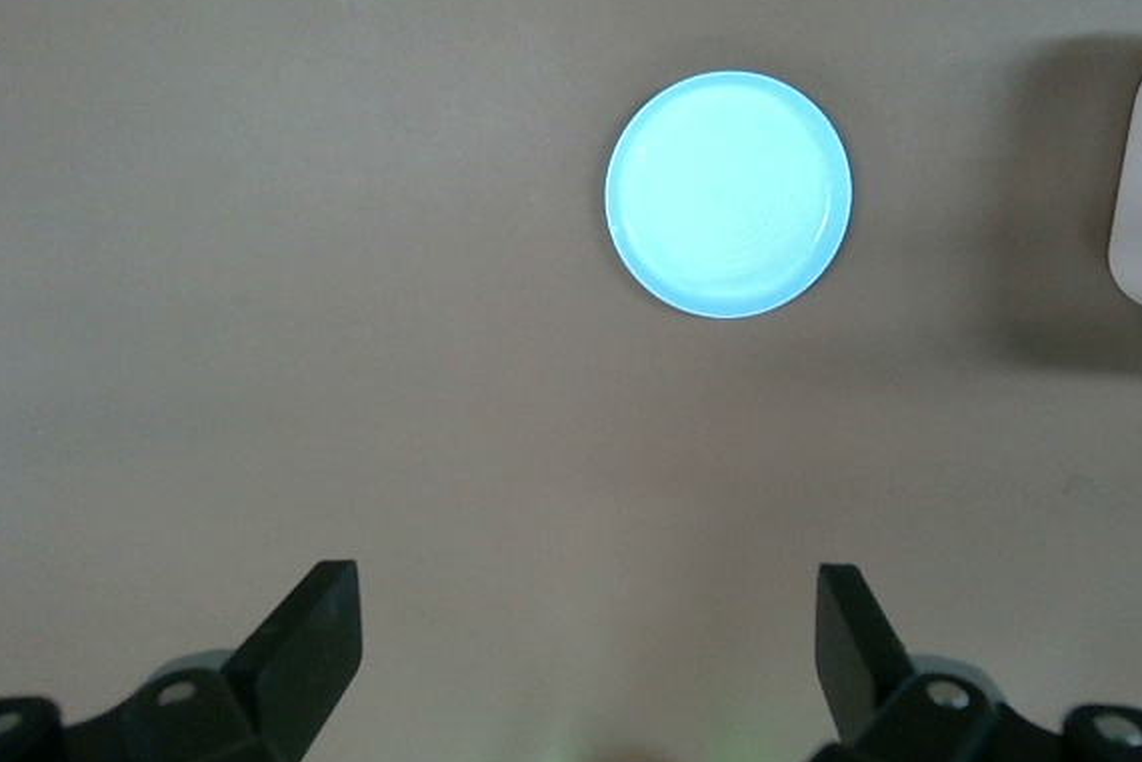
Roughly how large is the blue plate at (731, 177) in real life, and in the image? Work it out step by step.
Real span ~ 18.4 cm
Edges: (729, 73), (729, 317)
Span in the image = 317 - 73 = 244 px
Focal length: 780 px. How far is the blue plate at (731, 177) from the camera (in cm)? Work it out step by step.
Distance = focal length * real span / span in the image = 780 * 18.4 / 244 = 58.8 cm
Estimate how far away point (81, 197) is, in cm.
62.7
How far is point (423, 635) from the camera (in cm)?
69.4
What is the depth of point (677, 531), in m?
0.66
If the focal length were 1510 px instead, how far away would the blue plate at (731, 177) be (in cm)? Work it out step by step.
Distance = focal length * real span / span in the image = 1510 * 18.4 / 244 = 113.9 cm
